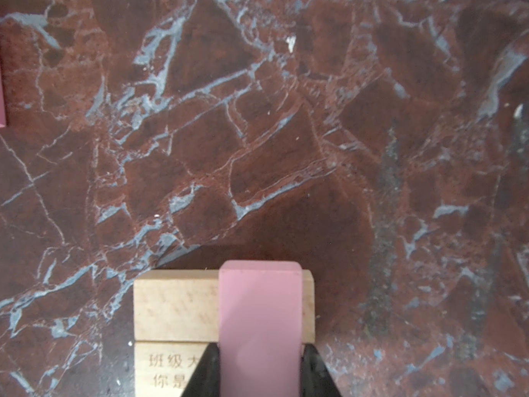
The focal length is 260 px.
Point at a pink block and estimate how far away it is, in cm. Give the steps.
Location: (260, 287)
Edge pixels: (219, 348), (301, 348)
Size in pixels = 301 - 219 = 82 px
Physical size ≈ 2.8 cm
Distance = focal length × physical size / size in pixels = 260 × 2.8 / 82 = 8.9 cm
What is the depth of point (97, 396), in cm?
12.6
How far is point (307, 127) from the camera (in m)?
0.119
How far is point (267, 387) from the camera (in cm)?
8.9
